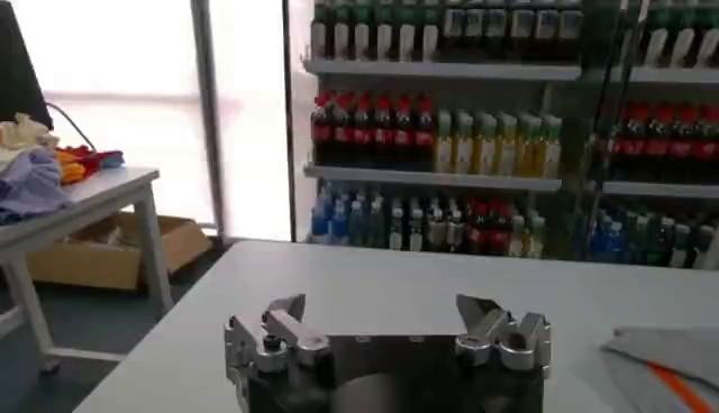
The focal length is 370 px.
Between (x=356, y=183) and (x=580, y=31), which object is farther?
(x=356, y=183)

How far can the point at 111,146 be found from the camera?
2105mm

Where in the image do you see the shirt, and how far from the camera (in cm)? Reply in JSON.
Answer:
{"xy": [662, 356], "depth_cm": 36.3}

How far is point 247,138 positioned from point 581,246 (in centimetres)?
162.5

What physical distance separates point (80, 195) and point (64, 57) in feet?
5.651

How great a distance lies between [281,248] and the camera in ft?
1.904

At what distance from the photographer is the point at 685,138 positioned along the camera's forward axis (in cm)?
118.9

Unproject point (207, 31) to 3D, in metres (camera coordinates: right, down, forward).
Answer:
(-0.750, -0.877, 1.800)

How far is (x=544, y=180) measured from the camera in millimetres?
1247

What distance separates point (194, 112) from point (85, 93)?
2.070 ft

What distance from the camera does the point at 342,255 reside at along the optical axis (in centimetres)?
56.1

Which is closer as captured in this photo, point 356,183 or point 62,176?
point 62,176

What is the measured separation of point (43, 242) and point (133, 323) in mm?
1049

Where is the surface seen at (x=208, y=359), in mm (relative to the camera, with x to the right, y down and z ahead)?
(-146, 143, 354)

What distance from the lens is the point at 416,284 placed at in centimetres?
49.1

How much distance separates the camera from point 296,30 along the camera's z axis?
1219 millimetres

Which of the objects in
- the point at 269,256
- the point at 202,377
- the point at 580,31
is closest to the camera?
the point at 202,377

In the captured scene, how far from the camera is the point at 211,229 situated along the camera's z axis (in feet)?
7.134
